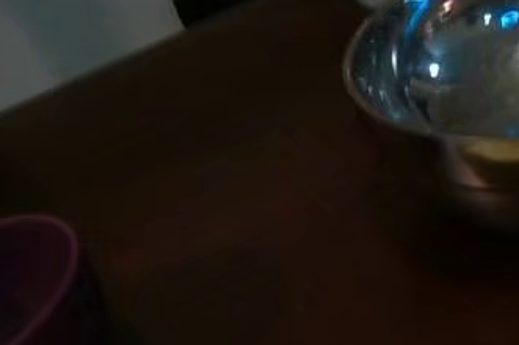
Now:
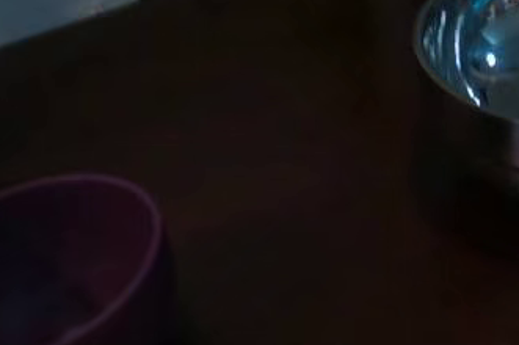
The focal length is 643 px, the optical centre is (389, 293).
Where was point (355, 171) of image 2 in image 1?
[313, 200]
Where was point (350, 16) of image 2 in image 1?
[332, 46]
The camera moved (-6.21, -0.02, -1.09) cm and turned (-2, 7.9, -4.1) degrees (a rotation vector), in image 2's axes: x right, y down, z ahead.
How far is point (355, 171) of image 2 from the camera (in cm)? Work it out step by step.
Match in image 1: (313, 200)
Lens distortion: small
Without the rotation = (313, 200) rotated by (2, -7.9, 4.1) degrees = (228, 166)
Parallax in x = 228 − 355 = -127 px
Pixels from centre = 228 − 389 = -161 px
Depth = (focal length × move right − pixels from centre × move ahead) ÷ parallax = (643 × (-6.21) − (-161) × (-1.09)) ÷ (-127) = (-3993.03 − 175.49) ÷ (-127) = -4168.52 ÷ (-127) = 32.8 cm
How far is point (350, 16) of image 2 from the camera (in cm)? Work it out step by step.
Match in image 1: (332, 46)
Lens distortion: small
Without the rotation = (332, 46) rotated by (2, -7.9, 4.1) degrees = (259, 8)
Parallax in x = 259 − 350 = -91 px
Pixels from centre = 259 − 389 = -130 px
Depth = (focal length × move right − pixels from centre × move ahead) ÷ parallax = (643 × (-6.21) − (-130) × (-1.09)) ÷ (-91) = (-3993.03 − 141.7) ÷ (-91) = -4134.73 ÷ (-91) = 45.4 cm
